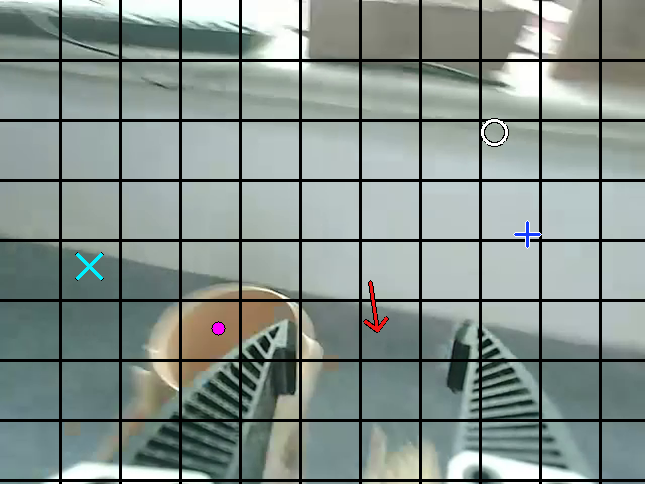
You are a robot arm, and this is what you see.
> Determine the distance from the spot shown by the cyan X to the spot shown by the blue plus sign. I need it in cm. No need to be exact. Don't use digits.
fifty-one centimetres
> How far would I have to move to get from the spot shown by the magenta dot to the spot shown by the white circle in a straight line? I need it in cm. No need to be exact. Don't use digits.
twenty-nine centimetres
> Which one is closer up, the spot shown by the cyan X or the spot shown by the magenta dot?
the spot shown by the magenta dot
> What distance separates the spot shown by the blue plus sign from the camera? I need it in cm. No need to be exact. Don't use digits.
forty-four centimetres
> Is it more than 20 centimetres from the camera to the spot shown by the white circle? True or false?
true
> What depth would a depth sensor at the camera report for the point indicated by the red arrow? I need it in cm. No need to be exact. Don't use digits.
fifty centimetres
